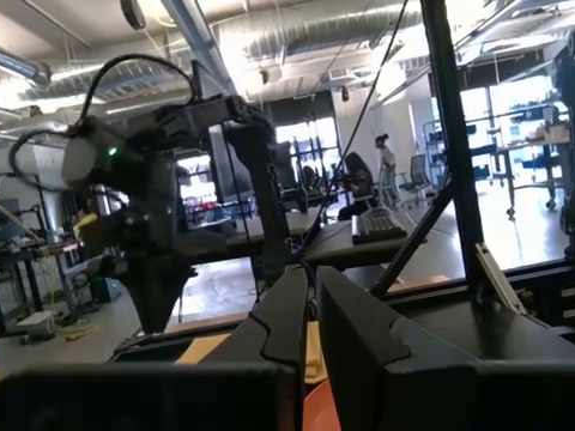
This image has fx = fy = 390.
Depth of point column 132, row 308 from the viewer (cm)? 417.8 centimeters
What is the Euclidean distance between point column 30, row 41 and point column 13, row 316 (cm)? 268.7 centimeters
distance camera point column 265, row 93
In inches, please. 195.7 inches
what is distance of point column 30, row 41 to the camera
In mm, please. 3576 millimeters
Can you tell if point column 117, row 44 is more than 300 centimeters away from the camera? yes
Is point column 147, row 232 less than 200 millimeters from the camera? no
